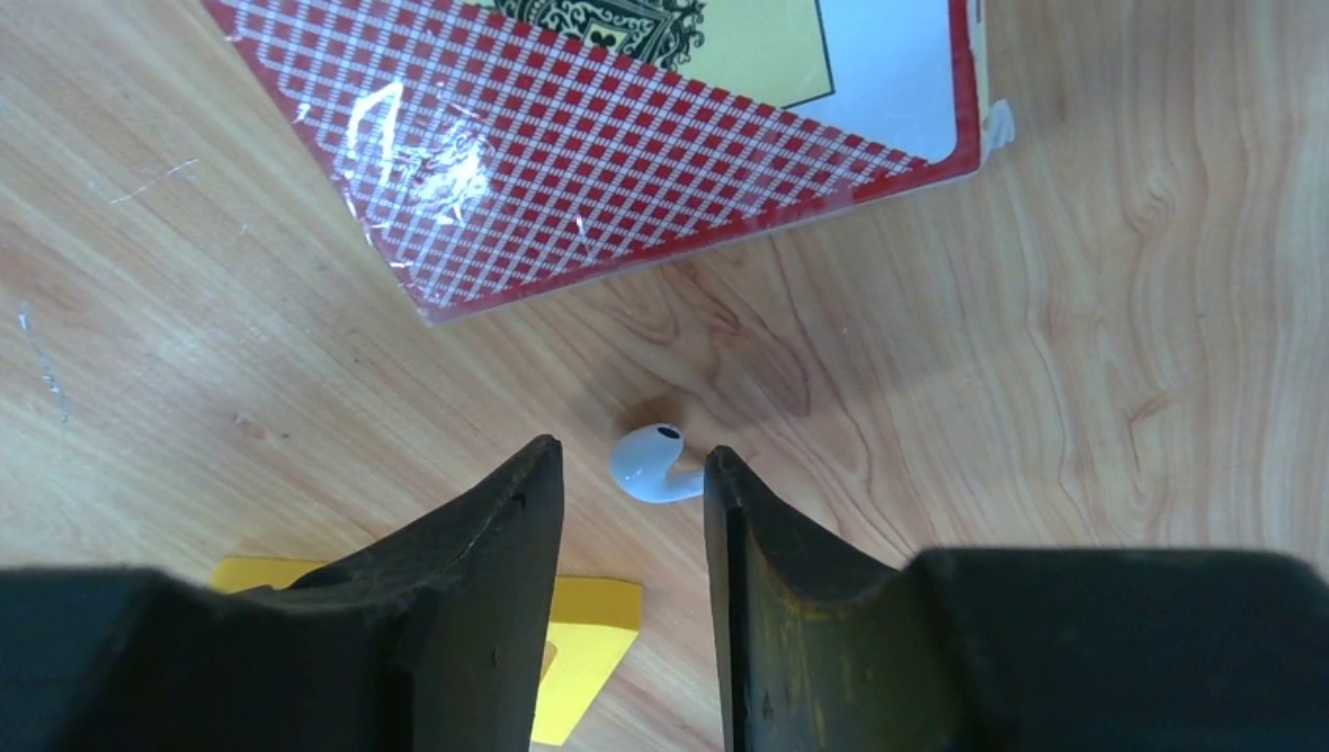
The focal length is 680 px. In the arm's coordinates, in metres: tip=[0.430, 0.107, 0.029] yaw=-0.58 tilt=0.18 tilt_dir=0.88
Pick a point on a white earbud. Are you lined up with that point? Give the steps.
White earbud: pixel (648, 450)
Where the gripper would land: (631, 446)
Gap right in the picture ≈ 0.003 m
Gap up in the picture ≈ -0.001 m
Picture right, in the arm's axes = (cos(yaw), sin(yaw)) = (cos(-0.58), sin(-0.58)) = (0.836, -0.548)
Picture up, in the arm's axes = (-sin(yaw), cos(yaw)) = (0.548, 0.836)
Move = gap right * picture right + gap up * picture up = 0.003 * (0.836, -0.548) + (-0.001) * (0.548, 0.836) = (0.002, -0.002) m
Target = tip + move = (0.430, 0.107) + (0.002, -0.002) = (0.432, 0.105) m
Length of the move = sqrt(0.002^2 + (-0.002)^2) = 0.003 m
Lined up (within 0.02 m)? 0.003 < 0.02, so yes
